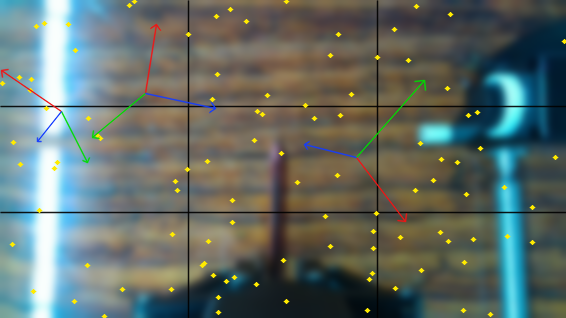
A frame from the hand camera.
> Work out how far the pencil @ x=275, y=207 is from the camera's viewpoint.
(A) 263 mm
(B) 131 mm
(A)
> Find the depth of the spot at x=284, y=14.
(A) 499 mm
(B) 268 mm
(B)
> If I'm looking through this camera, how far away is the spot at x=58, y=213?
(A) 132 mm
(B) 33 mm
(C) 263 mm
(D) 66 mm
(C)
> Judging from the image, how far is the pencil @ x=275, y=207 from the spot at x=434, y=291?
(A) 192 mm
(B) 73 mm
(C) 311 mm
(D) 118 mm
(D)
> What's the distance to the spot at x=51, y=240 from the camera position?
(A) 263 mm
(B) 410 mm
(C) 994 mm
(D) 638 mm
(A)
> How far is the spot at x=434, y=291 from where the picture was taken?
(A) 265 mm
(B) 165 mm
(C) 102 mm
(A)
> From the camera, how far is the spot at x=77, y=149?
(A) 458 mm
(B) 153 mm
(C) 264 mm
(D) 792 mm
(C)
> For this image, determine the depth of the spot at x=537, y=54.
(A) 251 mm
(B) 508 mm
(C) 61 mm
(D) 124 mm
(A)
